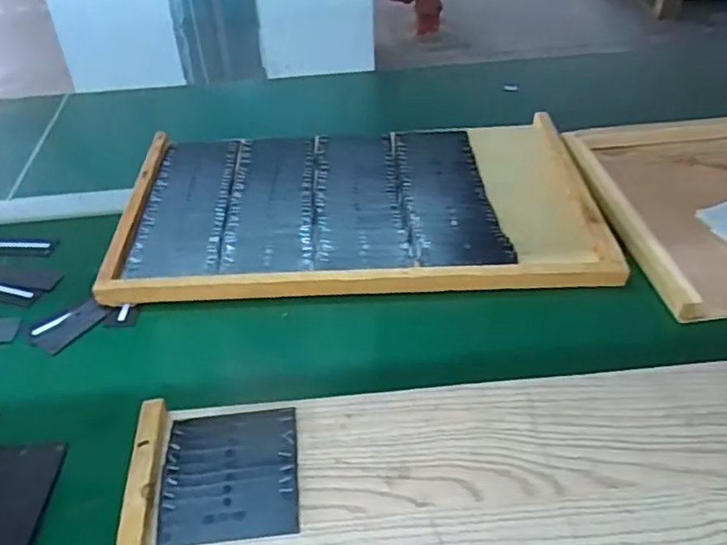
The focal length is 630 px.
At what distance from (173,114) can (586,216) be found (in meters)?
0.777

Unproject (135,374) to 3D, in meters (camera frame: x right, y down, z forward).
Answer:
(-0.199, 0.088, 0.536)

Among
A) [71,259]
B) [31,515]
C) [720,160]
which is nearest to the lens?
[31,515]

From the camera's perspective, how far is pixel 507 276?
1.891 ft

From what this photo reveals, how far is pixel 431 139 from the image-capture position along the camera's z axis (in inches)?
31.12

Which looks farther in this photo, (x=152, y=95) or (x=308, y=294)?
(x=152, y=95)

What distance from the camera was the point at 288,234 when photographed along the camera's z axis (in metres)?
0.648

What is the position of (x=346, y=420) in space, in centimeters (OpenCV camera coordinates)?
(-1.3, 11.0, 46.6)

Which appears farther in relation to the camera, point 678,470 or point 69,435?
point 69,435

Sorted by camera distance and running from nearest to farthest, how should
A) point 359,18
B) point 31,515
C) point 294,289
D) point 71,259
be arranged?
point 31,515
point 294,289
point 71,259
point 359,18

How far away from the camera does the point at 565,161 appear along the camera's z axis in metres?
0.718

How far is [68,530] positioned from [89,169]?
2.237ft

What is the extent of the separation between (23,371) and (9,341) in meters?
0.049

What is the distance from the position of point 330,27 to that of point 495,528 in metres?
2.131

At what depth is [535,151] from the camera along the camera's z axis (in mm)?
740

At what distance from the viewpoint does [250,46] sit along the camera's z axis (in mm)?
2263

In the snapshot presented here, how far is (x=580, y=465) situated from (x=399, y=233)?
0.952 ft

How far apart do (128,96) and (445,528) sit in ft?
2.929

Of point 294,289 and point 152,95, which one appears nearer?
point 294,289

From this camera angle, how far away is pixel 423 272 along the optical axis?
59.1 cm

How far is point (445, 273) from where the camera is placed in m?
0.586

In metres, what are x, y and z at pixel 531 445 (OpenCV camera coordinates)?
(0.118, 0.122, 0.450)

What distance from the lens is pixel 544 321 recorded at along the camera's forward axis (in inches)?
22.09
